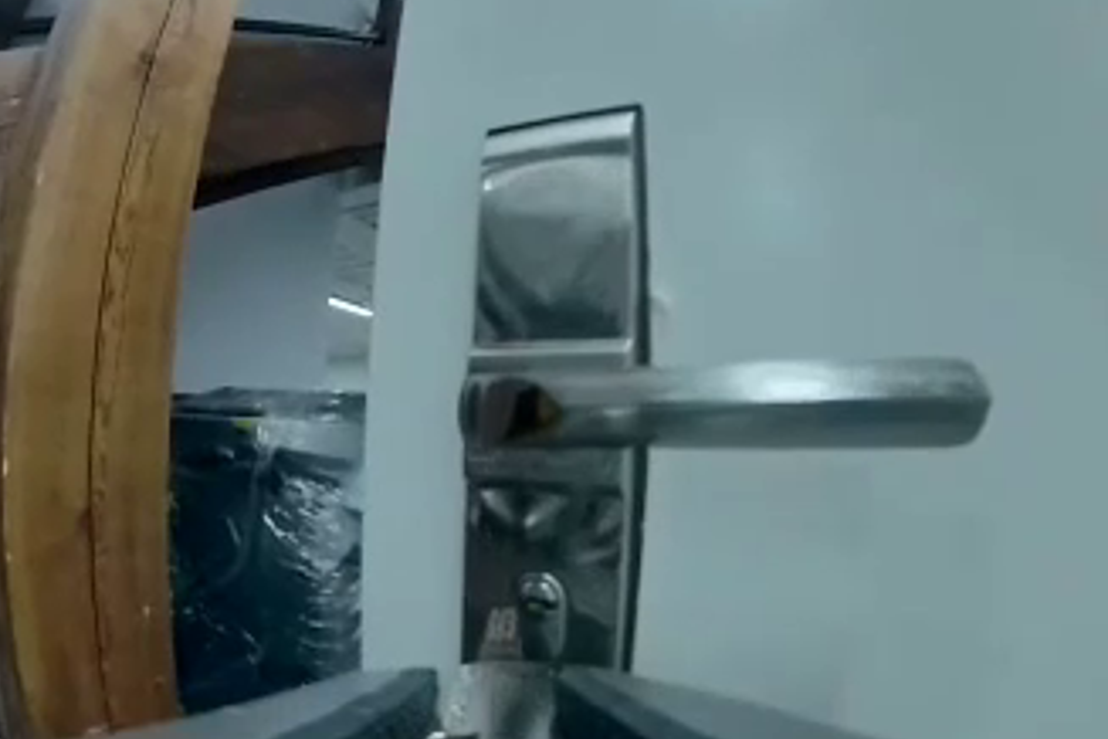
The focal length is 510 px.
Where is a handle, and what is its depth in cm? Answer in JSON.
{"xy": [896, 405], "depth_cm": 8.7}
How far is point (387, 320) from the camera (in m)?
0.227
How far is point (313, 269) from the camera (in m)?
2.790
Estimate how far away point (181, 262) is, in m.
0.427
